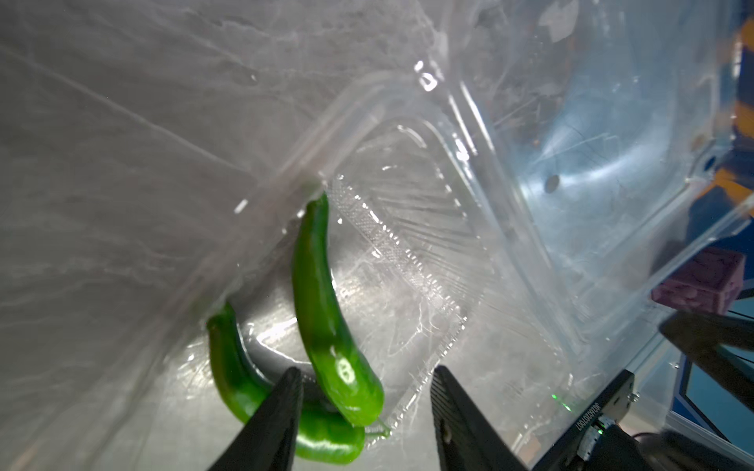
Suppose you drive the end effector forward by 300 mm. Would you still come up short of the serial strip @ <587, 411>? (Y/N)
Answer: N
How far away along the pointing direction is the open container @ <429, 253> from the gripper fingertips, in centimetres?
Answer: 6.8 cm from the fingertips.
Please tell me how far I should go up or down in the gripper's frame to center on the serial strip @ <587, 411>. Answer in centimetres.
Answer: Go 23.6 cm down.
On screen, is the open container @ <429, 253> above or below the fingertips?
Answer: The open container @ <429, 253> appears above the fingertips in the shot.
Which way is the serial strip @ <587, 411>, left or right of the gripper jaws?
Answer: Easy: right.
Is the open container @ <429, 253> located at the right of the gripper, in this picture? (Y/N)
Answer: Y
